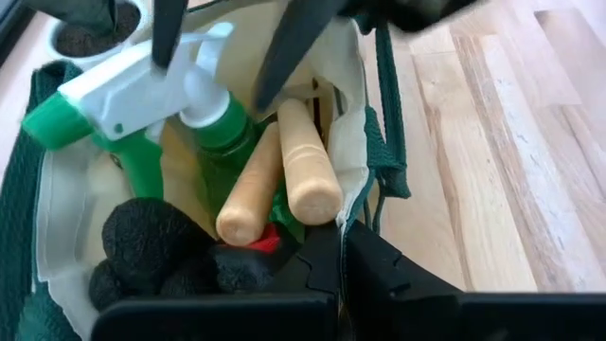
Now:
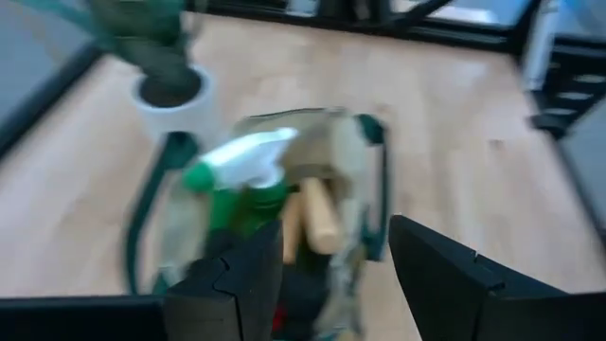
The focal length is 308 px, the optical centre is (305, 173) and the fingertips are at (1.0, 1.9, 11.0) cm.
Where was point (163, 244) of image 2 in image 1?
[43, 240]
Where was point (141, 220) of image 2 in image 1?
[33, 200]
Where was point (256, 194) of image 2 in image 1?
[200, 136]
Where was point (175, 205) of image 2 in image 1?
[60, 172]
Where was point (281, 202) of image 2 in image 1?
[251, 140]
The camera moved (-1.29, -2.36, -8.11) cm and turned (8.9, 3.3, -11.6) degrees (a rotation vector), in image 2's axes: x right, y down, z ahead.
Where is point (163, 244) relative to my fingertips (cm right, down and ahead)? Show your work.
Match in image 1: (43, 240)
Lens distortion: small
Without the rotation = (43, 240) rotated by (-8.9, -3.3, 11.6) degrees = (-13, 235)
Disparity in x = -13 - 163 = -176 px
Pixels from centre = -13 - 305 = -318 px
Depth = (focal length · move right - pixels from centre · move ahead) / disparity = (308 · (-1.29) - (-318) · (-8.11)) / (-176) = (-397.32 - 2578.98) / (-176) = -2976.3 / (-176) = 16.9 cm
Right of the camera = (x - centre x) · depth / focal length = (163 - 305) · 16.9 / 308 = -7.8 cm
Down from the camera = (y - centre y) · depth / focal length = (244 - 173) · 16.9 / 308 = 3.9 cm
Offset = (right, down, depth) - fingertips = (-7.8, 3.9, 16.9) - (1.0, 1.9, 11.0) = (-8.8, 2.0, 5.9) cm
Would closing now pinch that exact spot? no
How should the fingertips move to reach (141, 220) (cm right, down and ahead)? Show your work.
Match in image 1: (33, 200)
Lens distortion: small
Without the rotation = (33, 200) rotated by (-8.9, -3.3, 11.6) degrees = (-9, 190)
Disparity in x = -9 - 141 = -150 px
Pixels from centre = -9 - 305 = -314 px
Depth = (focal length · move right - pixels from centre · move ahead) / disparity = (308 · (-1.29) - (-314) · (-8.11)) / (-150) = (-397.32 - 2546.54) / (-150) = -2943.86 / (-150) = 19.6 cm
Right of the camera = (x - centre x) · depth / focal length = (141 - 305) · 19.6 / 308 = -10.4 cm
Down from the camera = (y - centre y) · depth / focal length = (220 - 173) · 19.6 / 308 = 3.0 cm
Offset = (right, down, depth) - fingertips = (-10.4, 3.0, 19.6) - (1.0, 1.9, 11.0) = (-11.4, 1.1, 8.6) cm
Would closing now pinch that exact spot? no
